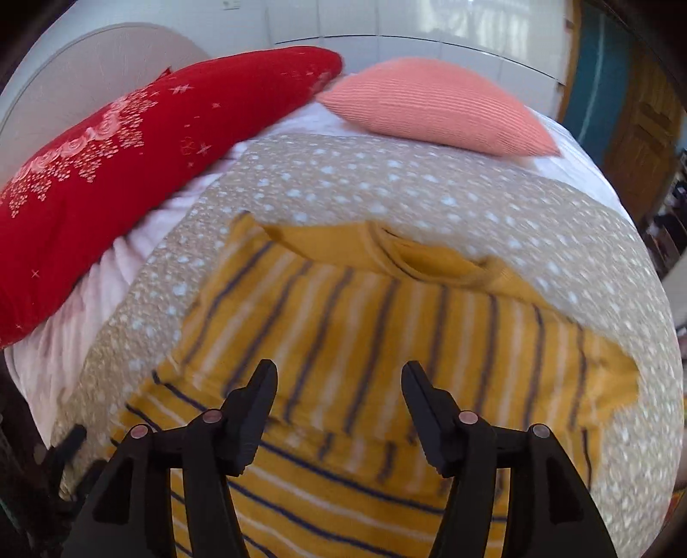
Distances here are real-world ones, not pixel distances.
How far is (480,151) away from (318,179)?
0.904ft

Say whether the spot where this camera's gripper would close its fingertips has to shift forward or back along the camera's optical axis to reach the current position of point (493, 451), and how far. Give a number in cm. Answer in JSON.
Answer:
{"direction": "back", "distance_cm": 7.6}

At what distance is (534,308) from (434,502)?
16.1 centimetres

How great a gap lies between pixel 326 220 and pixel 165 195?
0.291 meters

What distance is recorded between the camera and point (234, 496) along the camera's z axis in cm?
13.5

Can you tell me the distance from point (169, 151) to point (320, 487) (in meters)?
0.461

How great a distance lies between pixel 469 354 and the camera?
6.27 inches

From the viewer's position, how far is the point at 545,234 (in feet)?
0.840

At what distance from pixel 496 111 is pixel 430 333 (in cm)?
36.4

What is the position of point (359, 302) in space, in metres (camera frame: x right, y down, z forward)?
(0.015, 0.005, 0.193)

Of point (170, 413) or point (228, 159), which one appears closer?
point (170, 413)

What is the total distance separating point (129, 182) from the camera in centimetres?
26.8

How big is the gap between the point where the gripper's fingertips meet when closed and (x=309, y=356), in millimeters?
57

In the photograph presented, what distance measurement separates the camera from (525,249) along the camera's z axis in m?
0.244

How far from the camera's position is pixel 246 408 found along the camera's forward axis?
76 mm

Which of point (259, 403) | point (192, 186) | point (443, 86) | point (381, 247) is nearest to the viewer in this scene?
point (259, 403)

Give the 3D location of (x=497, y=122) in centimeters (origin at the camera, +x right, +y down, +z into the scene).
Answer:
(23.9, -26.1, 27.8)

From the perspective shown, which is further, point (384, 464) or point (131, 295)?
point (131, 295)

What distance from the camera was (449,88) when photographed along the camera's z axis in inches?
11.25

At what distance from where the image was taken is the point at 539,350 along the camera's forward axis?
0.457ft

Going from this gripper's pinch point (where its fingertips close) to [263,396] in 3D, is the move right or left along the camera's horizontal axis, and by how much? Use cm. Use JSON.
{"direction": "left", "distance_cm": 2.9}

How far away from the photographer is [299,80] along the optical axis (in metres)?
0.524

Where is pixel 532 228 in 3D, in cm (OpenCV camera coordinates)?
(24.7, -8.5, 26.2)

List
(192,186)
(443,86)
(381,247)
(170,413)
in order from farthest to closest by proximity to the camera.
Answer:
(192,186) → (443,86) → (381,247) → (170,413)

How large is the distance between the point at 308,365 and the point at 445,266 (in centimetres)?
14.7

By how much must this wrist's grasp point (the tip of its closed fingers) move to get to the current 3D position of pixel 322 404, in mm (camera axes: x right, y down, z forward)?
(-12, 36, 34)

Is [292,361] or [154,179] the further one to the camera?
[154,179]
